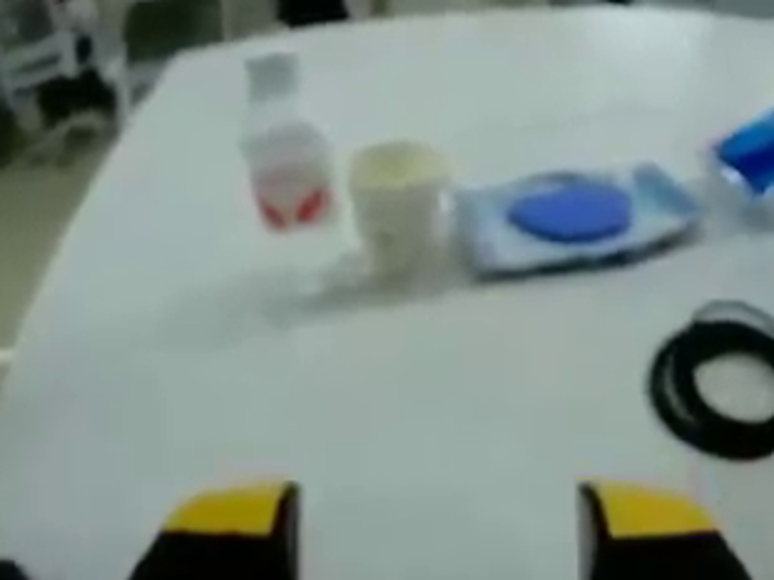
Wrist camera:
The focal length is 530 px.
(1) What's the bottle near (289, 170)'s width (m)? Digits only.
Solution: 0.051
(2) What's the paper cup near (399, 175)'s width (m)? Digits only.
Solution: 0.058
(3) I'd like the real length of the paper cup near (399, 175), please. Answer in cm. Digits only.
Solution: 9.7
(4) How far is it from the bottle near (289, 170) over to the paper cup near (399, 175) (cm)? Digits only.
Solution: 7.9
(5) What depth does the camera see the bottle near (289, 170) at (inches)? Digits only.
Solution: 12.3
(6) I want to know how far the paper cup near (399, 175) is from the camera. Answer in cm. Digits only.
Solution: 35.6
